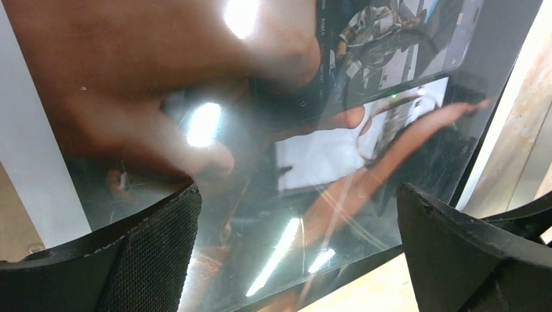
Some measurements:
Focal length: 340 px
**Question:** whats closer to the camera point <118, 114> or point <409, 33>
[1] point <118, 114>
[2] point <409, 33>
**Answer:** 1

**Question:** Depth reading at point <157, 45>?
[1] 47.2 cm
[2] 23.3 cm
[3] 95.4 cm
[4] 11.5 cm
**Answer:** 4

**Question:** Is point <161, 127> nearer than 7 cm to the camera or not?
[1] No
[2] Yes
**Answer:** 1

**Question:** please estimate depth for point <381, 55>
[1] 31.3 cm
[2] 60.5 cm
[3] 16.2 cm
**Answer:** 3

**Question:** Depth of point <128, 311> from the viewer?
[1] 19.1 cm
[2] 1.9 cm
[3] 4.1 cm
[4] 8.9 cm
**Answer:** 4

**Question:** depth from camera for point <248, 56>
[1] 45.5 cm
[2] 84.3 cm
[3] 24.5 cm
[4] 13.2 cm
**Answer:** 4

